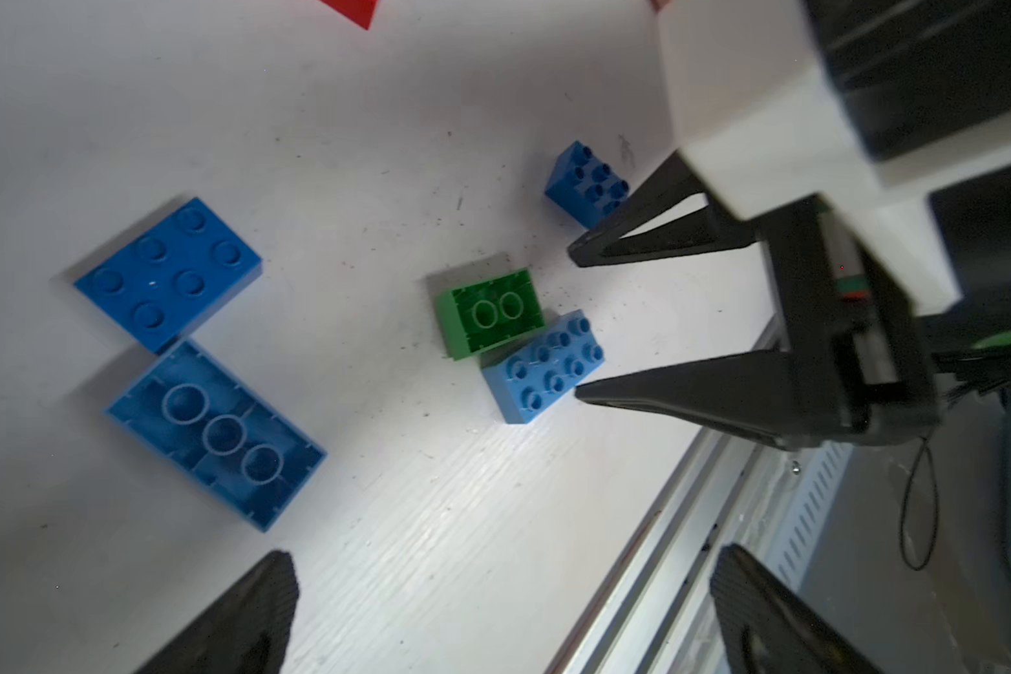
- Pulled directly away from the camera, would the light blue studded plastic brick located at column 551, row 364 lead the way ahead of the dark blue lego brick located at column 189, row 410?
= yes
- Suppose a detector swapped the horizontal pixel positions of the light blue studded plastic brick located at column 551, row 364 and the dark blue lego brick located at column 189, row 410, with x growing rightward. Would the x-value it gives the dark blue lego brick located at column 189, row 410 be too small or too large?
= too large
- Printed on a clear overhead transparency and flipped over, which side of the green brick located at column 487, row 313 would the dark blue lego brick located at column 189, row 410 show up on, right or left?
= right
- Consider two claims. First: the light blue studded plastic brick located at column 551, row 364 is farther from the lens than the dark blue lego brick located at column 189, row 410. Second: the dark blue lego brick located at column 189, row 410 is farther from the lens than the light blue studded plastic brick located at column 551, row 364. Which one is correct, the second claim or the first claim?
= the first claim
